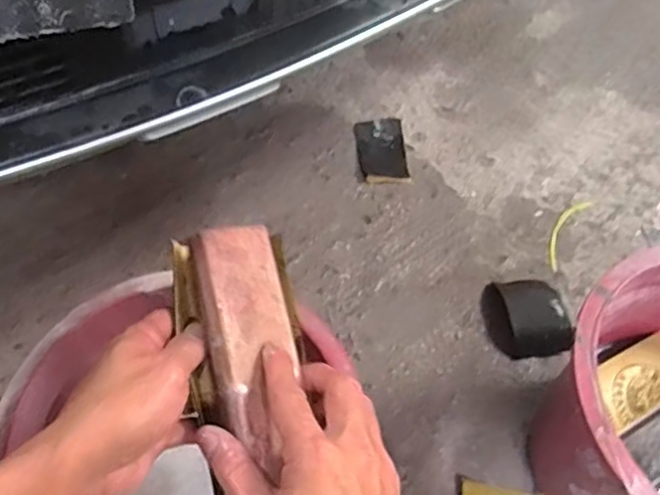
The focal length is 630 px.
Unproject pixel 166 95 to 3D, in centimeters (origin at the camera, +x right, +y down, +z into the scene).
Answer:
(-12.9, -11.9, 49.3)

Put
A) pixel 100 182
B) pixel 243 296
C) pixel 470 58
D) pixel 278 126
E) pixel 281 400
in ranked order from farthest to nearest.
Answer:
pixel 470 58 → pixel 278 126 → pixel 100 182 → pixel 243 296 → pixel 281 400

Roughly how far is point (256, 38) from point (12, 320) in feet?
1.544

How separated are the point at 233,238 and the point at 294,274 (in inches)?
16.33

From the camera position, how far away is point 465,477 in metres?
0.677

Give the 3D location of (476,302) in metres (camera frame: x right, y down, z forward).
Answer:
(0.185, 0.070, 0.803)

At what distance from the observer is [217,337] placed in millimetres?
378

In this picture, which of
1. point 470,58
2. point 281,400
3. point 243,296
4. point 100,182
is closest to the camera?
point 281,400

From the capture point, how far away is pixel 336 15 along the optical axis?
0.564 m

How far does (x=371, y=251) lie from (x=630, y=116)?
20.19 inches

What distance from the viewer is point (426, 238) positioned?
857 mm

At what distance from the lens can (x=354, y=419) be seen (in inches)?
13.93

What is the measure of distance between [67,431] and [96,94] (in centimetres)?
27.4

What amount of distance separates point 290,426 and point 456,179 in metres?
0.652

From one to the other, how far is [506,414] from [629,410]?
13.3 cm

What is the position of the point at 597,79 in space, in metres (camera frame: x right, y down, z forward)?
(0.446, -0.281, 1.069)

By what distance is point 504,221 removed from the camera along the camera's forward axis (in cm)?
88.5

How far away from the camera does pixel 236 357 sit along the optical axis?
1.234 feet

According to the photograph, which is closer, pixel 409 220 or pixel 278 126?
pixel 409 220

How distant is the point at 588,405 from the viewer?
49.3 cm

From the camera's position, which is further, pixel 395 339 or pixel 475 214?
pixel 475 214

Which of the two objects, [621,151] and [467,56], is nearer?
[621,151]

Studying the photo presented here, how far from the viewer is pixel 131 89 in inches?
19.22
